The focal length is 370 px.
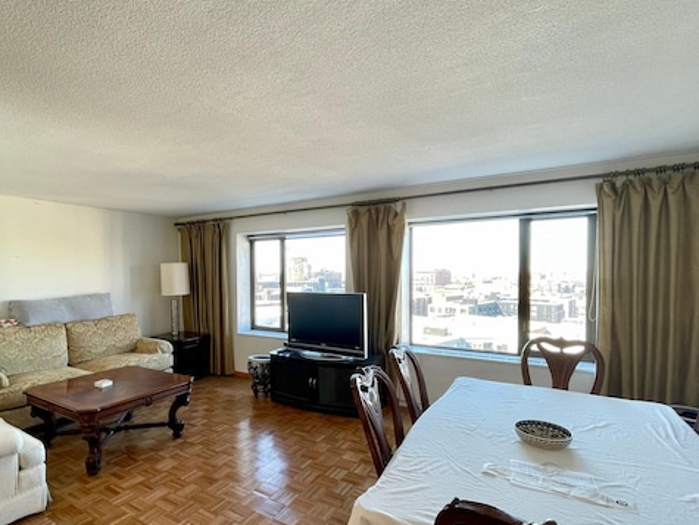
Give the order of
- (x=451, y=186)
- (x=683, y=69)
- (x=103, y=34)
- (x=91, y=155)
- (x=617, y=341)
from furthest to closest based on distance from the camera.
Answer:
(x=451, y=186)
(x=617, y=341)
(x=91, y=155)
(x=683, y=69)
(x=103, y=34)

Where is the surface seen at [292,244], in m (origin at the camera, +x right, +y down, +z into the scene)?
(-0.81, -0.22, 4.99)

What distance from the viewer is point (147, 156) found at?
8.42ft

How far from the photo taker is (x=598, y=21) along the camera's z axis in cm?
145

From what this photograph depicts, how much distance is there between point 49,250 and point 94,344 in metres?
1.24

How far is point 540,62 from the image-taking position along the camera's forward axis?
66.8 inches

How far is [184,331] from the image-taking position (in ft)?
17.2

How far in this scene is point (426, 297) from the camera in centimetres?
413

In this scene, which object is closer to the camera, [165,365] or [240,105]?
[240,105]

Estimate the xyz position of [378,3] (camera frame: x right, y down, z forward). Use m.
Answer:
(0.08, -0.80, 1.25)

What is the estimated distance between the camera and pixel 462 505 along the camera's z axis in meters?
0.80

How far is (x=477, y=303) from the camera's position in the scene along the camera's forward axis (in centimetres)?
395

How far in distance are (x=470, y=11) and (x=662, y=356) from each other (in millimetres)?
2978

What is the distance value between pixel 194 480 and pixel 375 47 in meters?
2.69

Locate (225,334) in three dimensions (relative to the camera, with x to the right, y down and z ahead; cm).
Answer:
(-173, 101, 493)

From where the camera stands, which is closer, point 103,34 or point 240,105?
point 103,34

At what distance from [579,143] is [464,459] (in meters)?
2.34

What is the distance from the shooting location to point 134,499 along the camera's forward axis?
6.85ft

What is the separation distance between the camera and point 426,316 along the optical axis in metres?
4.12

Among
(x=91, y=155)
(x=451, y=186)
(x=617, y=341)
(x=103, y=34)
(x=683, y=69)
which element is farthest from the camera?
(x=451, y=186)

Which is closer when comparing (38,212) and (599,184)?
(599,184)

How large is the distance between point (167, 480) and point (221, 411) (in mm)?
1331

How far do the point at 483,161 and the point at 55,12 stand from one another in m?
2.79
